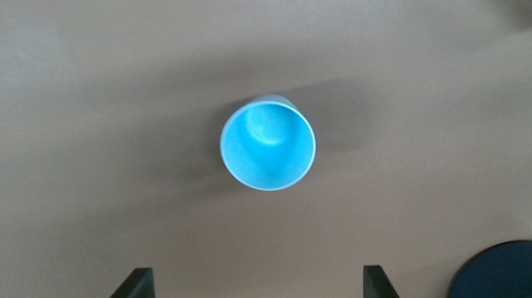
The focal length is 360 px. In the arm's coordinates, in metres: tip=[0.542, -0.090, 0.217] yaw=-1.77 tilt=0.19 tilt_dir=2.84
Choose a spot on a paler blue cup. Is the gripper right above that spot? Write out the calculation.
Paler blue cup: at (267, 140)
Spot straight below the gripper: (274, 138)
Error right in the image ≈ -0.008 m
Error up in the image ≈ -0.003 m
Image right, in the arm's axes = (cos(yaw), sin(yaw)) = (cos(-1.77), sin(-1.77)) = (-0.198, -0.980)
Image up, in the arm's axes = (-sin(yaw), cos(yaw)) = (0.980, -0.198)
Move = error right · image right + error up · image up = -0.008 · (-0.198, -0.980) + (-0.003) · (0.980, -0.198) = (-0.001, 0.008) m
Goal = tip + move = (0.542, -0.090) + (-0.001, 0.008) = (0.541, -0.082) m
Distance to move = √((-0.001)² + 0.008²) = 0.008 m
Lined up (within 0.02 m)? 0.008 < 0.02, so yes
